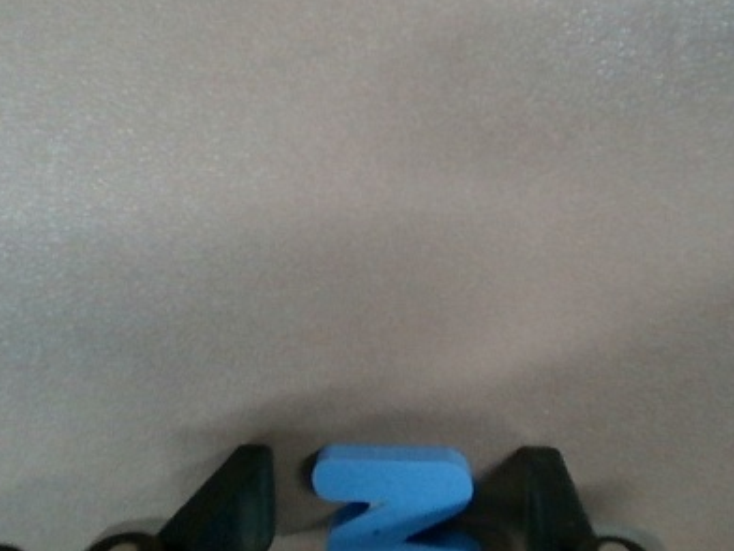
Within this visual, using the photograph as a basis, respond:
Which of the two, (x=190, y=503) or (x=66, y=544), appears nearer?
(x=190, y=503)

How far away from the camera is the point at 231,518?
0.14 m

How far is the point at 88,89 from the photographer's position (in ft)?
0.47

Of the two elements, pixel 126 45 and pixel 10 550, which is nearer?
pixel 10 550

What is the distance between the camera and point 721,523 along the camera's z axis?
0.493ft

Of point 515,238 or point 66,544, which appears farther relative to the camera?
point 66,544

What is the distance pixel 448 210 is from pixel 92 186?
70 mm

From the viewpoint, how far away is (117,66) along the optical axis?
14.3cm

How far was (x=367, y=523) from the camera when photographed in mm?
150

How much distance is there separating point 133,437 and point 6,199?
0.178ft

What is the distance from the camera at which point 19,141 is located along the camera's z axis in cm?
14.7

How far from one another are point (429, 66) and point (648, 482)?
97 mm

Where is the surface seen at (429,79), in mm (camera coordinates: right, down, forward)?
(12, -38, 138)

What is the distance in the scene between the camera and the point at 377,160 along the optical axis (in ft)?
0.47

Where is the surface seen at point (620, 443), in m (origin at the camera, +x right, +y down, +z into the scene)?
(0.053, 0.035, 0.149)

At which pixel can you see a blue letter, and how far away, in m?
(396, 540), 0.150 m

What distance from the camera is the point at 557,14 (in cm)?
13.3
